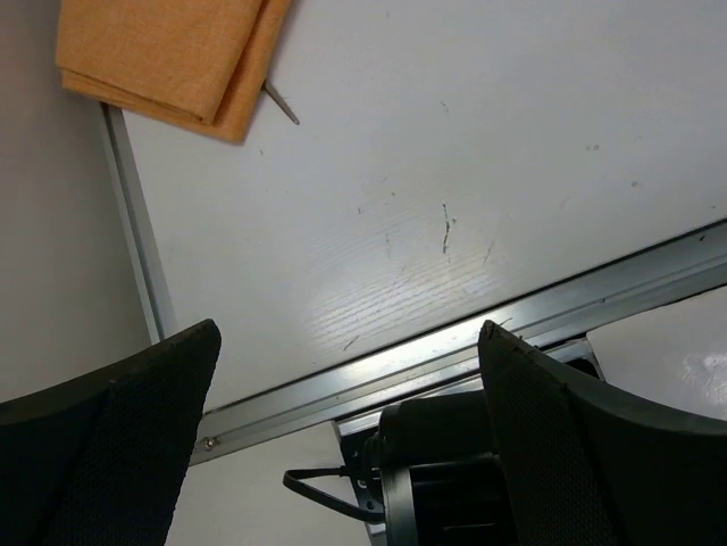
<question>What is the distance between the point at (281,91) and the point at (635,428), measured point to point in inches? Return JSON.</question>
<answer>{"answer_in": 16.2}</answer>
<question>What is the distance between the point at (339,328) and the point at (512,270), measured point to point in inches? Return JSON.</question>
<answer>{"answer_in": 5.7}</answer>
<question>What is the distance between the point at (210,481) and the point at (318,232), measured point to point in inches? Return JSON.</question>
<answer>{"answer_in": 9.2}</answer>
